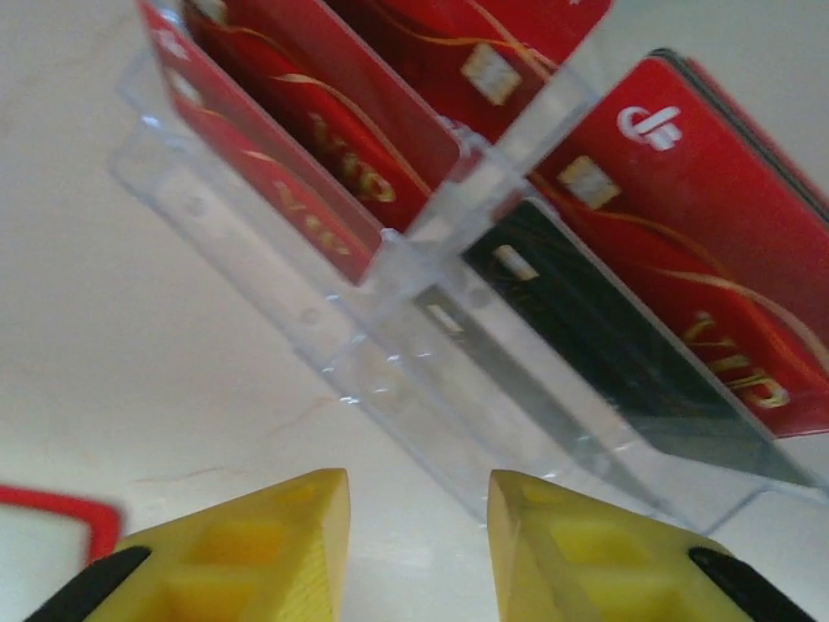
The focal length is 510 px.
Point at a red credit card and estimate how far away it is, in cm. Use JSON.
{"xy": [669, 182], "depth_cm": 9.7}
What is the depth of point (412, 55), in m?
0.114
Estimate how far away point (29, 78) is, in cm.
19.4
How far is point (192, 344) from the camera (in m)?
0.201
